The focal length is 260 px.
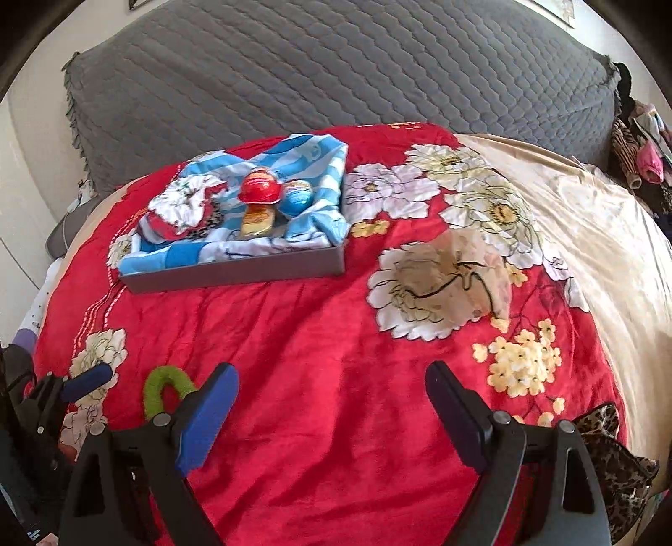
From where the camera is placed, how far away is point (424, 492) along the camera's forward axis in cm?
12.2

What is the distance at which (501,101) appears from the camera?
1.540 ft

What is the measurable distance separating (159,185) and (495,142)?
31.29 inches

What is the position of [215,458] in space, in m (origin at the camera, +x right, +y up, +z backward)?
(-0.092, -0.128, -0.153)

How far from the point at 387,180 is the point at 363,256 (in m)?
0.16

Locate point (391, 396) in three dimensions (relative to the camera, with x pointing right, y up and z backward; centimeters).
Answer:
(4.1, -7.4, -17.1)

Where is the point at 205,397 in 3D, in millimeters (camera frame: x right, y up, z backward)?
(-48, -39, -81)

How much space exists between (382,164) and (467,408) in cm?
38.6

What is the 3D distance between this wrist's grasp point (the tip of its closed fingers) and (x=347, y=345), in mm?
75

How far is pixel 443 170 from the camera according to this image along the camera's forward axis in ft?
1.10

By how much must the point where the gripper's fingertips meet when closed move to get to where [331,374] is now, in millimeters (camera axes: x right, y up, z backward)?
(-3, -25, -60)

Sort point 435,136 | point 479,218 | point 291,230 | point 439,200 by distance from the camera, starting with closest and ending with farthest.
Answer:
point 291,230, point 479,218, point 439,200, point 435,136

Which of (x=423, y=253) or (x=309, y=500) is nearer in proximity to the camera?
(x=309, y=500)

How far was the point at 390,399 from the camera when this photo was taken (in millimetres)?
170

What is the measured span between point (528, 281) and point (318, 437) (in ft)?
0.78

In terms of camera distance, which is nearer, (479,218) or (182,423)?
(182,423)

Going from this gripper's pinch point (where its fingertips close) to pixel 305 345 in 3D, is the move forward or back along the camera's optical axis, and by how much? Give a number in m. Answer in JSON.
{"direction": "forward", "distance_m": 0.067}

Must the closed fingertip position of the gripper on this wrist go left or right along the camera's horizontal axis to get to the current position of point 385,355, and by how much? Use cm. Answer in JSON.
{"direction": "right", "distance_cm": 3.8}

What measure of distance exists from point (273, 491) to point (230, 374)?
0.357 feet

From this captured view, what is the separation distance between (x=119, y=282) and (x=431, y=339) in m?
0.42

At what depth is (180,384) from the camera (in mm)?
180

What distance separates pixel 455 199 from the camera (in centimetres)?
29.3

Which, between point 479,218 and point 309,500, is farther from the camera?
point 479,218

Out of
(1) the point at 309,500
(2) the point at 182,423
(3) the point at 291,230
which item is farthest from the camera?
(3) the point at 291,230

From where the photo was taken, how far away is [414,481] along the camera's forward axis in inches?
5.06

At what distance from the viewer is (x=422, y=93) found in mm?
492

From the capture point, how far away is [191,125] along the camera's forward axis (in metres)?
0.50
